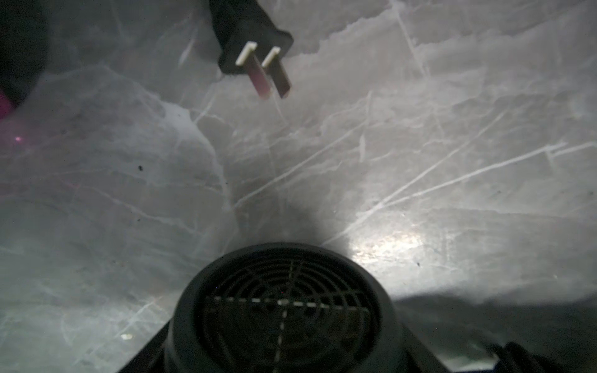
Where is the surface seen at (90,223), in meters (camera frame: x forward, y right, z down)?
(0.092, -0.087, 0.015)

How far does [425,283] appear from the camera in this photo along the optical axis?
3.87 inches

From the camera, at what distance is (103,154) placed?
0.085m

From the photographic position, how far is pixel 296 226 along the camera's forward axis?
9.2 cm

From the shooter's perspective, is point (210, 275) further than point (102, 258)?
No

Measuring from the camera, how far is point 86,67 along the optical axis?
0.257 feet

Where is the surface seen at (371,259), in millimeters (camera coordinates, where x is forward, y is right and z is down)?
(96, 38, 31)

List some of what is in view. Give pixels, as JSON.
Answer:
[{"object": "round vent grille", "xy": [284, 306]}]

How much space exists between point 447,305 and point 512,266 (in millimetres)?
33

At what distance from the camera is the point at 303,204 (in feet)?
0.295

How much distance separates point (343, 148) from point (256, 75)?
1.63 inches

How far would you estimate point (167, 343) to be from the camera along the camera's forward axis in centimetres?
6.2

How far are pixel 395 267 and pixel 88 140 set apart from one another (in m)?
0.141

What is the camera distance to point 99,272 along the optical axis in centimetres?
9.8

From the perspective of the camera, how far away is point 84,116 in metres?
0.082
